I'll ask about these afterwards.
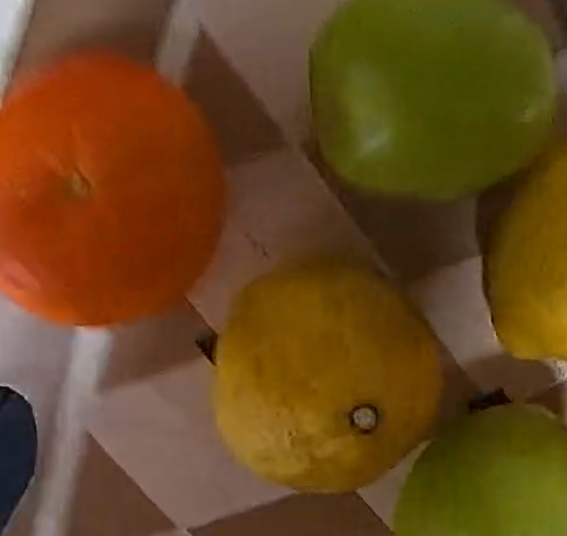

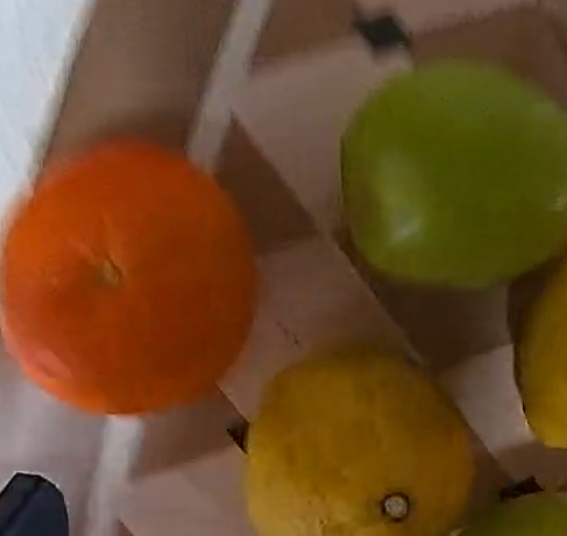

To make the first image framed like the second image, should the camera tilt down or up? up
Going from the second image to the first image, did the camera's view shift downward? yes
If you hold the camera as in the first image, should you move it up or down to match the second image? up
